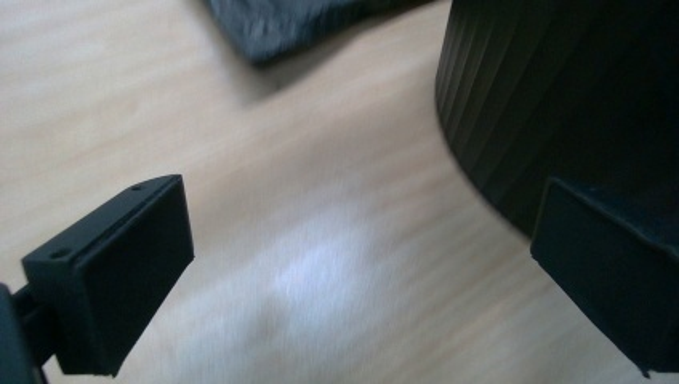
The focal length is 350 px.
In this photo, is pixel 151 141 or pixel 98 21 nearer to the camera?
pixel 151 141

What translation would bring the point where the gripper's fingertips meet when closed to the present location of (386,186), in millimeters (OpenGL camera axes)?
(11, 4, -43)

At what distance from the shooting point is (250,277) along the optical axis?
5.42 inches

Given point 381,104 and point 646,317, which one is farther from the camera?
point 381,104

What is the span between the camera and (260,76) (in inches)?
7.41

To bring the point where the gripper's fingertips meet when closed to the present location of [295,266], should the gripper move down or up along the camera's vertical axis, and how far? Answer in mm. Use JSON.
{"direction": "down", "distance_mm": 28}

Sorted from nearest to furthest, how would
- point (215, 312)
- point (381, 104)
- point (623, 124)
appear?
point (623, 124) < point (215, 312) < point (381, 104)

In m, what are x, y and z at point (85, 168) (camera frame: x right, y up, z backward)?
(-0.120, 0.011, -0.163)

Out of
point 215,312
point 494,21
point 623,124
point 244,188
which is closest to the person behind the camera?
point 623,124

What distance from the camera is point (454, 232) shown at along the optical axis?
0.474 ft

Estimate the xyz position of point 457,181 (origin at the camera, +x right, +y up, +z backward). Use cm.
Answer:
(5.3, 0.5, -15.5)

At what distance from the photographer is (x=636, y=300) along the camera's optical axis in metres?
0.063

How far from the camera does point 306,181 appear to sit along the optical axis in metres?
0.157

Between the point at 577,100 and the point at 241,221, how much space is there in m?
0.126

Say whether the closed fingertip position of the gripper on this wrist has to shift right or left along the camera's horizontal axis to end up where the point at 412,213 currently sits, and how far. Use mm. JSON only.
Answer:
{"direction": "right", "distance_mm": 21}

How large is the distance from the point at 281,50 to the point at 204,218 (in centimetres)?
9.7

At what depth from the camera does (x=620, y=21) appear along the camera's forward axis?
80 mm

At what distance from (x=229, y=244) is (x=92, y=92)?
12.3cm

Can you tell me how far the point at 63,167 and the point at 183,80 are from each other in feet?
0.234

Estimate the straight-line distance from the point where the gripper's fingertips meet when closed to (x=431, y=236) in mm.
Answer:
46

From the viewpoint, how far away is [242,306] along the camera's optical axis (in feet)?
0.435

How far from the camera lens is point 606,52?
0.084 m

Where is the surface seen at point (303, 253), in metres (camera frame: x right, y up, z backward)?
(-0.015, -0.025, -0.142)

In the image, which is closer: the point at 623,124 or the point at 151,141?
the point at 623,124

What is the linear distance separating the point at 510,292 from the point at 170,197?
0.404 ft

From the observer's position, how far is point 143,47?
20.2 centimetres
